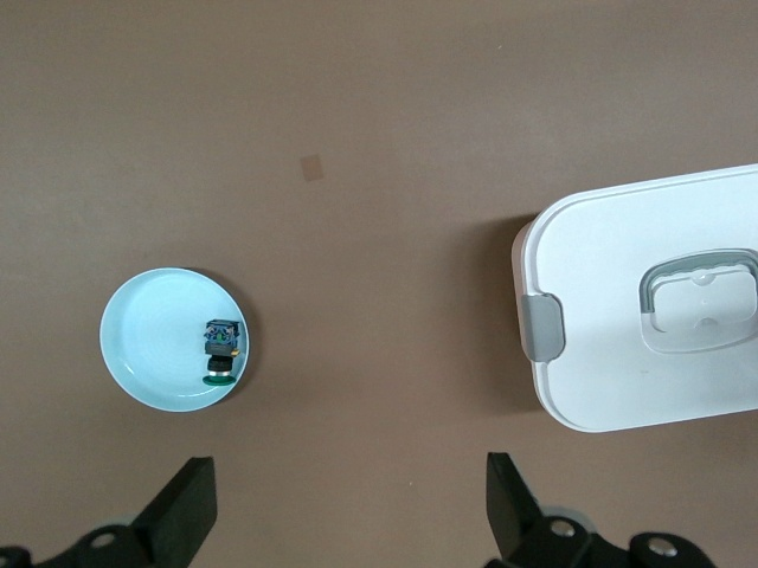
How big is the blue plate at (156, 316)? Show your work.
Actual size ≈ 18.3 cm
Edge pixels: (121, 286), (226, 392)
Apparent size = √((226 − 121)² + (392 − 286)²) = 149 px
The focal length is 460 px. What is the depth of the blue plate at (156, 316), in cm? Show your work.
Depth = focal length × actual size ÷ apparent size = 460 × 18.3 ÷ 149 = 56.5 cm
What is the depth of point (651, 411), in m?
0.45
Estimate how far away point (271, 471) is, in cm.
61.3
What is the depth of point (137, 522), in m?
0.12
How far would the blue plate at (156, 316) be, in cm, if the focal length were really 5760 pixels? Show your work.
Depth = focal length × actual size ÷ apparent size = 5760 × 18.3 ÷ 149 = 707.4 cm
